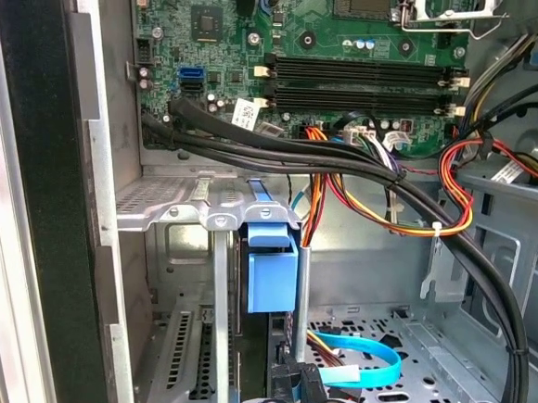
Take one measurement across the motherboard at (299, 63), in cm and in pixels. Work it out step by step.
Actual size ≈ 23.4 cm
Opposite edges: (134, 39), (458, 87)
Size in the image = √((458 − 134)² + (87 − 39)²) = 328 px
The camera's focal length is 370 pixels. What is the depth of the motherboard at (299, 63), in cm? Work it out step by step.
Distance = focal length × actual size / size in the image = 370 × 23.4 / 328 = 26.4 cm
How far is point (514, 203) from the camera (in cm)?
23.7
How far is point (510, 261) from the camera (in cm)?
25.5
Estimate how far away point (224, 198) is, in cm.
18.5
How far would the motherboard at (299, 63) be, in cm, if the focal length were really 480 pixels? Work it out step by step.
Distance = focal length × actual size / size in the image = 480 × 23.4 / 328 = 34.2 cm
